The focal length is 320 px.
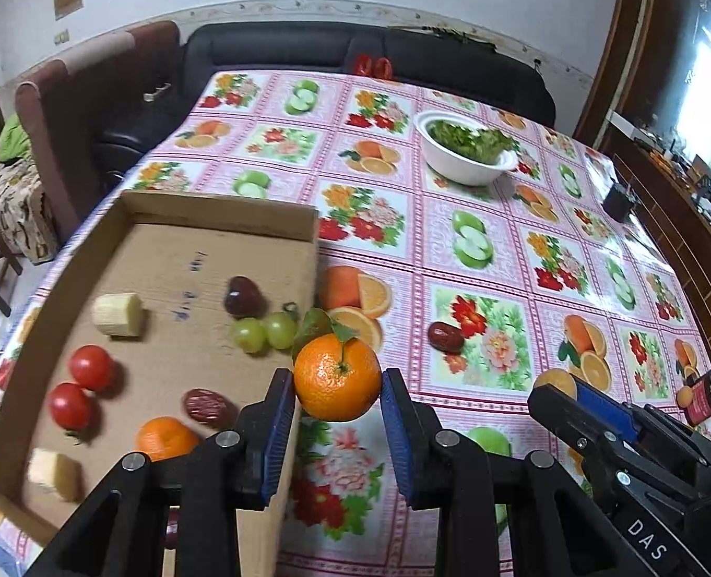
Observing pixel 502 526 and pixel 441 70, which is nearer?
pixel 502 526

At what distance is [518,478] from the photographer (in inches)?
2.56

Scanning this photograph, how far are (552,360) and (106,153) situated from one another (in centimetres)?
147.8

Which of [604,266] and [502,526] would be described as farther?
[604,266]

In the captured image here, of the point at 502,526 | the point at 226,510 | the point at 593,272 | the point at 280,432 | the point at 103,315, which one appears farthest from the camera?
the point at 593,272

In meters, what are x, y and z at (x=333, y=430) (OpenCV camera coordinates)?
(-0.013, 0.090, 0.190)

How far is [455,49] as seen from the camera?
1137 millimetres

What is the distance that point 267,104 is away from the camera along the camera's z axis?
1.423 ft

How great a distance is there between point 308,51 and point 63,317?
1429 mm

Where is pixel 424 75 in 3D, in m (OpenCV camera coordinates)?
(0.313, -0.928, 1.166)

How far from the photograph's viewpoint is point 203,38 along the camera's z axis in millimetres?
1065

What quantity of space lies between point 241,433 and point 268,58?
5.094 ft

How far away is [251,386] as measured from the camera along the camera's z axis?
19.4cm

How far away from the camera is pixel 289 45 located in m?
1.11

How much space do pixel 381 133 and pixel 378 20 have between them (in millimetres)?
1300

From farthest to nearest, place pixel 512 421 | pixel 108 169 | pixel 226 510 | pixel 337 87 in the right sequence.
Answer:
1. pixel 108 169
2. pixel 337 87
3. pixel 512 421
4. pixel 226 510

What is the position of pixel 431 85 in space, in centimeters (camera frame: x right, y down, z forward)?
(35.0, -89.6, 119.7)

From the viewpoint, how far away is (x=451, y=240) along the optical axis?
0.32 metres

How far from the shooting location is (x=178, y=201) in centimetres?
25.5

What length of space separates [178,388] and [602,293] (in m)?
0.45

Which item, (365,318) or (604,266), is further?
(604,266)

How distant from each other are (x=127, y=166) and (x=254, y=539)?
133.4cm

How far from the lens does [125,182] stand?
0.32 m
